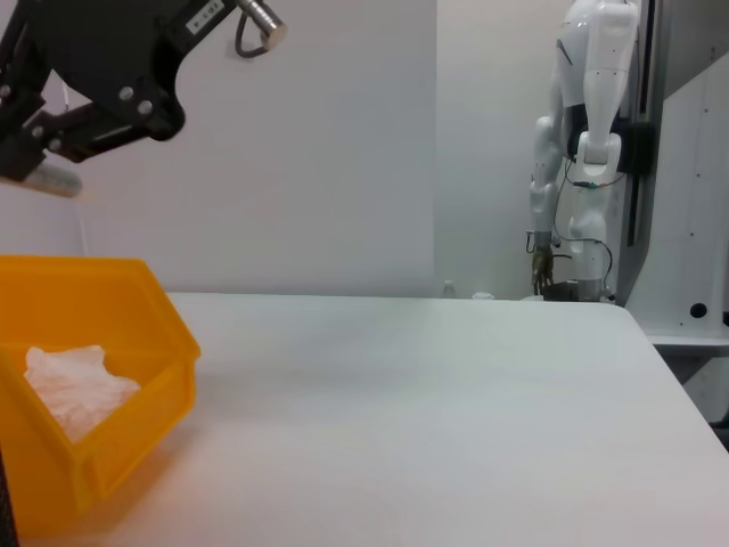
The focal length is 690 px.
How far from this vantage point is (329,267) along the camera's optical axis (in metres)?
0.782

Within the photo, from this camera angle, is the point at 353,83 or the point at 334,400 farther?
the point at 353,83

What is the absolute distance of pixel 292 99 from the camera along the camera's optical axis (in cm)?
73.7

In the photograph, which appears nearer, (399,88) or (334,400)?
(334,400)

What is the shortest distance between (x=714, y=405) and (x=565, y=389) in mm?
1702

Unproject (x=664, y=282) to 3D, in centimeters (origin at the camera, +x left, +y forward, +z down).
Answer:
(-86.9, 197.4, 1.7)

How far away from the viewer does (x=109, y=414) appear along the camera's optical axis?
0.412m

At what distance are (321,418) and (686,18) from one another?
1.723 meters

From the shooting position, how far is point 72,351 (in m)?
0.447

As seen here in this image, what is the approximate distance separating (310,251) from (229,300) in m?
0.105

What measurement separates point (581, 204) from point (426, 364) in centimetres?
136.4

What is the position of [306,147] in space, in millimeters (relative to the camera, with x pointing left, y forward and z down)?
(53, 749, -139)

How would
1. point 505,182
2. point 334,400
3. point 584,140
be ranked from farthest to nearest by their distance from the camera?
point 505,182 > point 584,140 > point 334,400

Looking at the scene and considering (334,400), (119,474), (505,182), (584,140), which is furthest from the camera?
(505,182)

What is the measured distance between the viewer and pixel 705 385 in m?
1.973

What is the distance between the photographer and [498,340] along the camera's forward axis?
63.0cm

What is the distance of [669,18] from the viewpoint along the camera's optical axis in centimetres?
179.8

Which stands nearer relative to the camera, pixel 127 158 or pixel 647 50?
pixel 127 158

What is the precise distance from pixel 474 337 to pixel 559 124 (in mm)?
1722

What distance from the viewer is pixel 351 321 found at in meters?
0.686

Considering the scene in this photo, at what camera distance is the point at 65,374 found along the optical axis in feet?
1.396

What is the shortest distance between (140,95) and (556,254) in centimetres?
221.8

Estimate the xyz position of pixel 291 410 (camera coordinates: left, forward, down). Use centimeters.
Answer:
(4.8, 50.8, 9.9)
